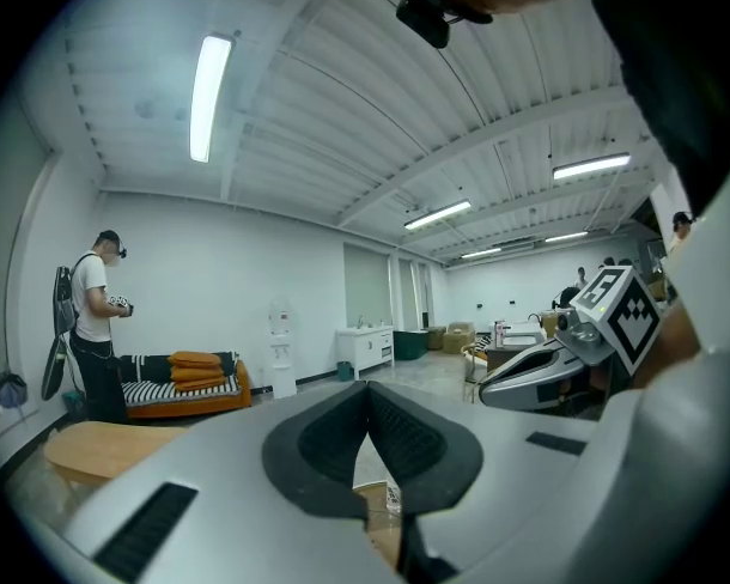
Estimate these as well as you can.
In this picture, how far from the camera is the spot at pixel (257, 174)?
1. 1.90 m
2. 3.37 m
1. 1.90 m
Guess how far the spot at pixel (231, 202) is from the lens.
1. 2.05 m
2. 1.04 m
1. 2.05 m
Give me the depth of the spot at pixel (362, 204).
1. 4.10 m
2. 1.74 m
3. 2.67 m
3. 2.67 m
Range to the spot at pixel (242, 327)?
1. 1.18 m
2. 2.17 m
2. 2.17 m
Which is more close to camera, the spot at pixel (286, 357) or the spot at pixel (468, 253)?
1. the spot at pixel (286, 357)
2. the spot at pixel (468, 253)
1. the spot at pixel (286, 357)
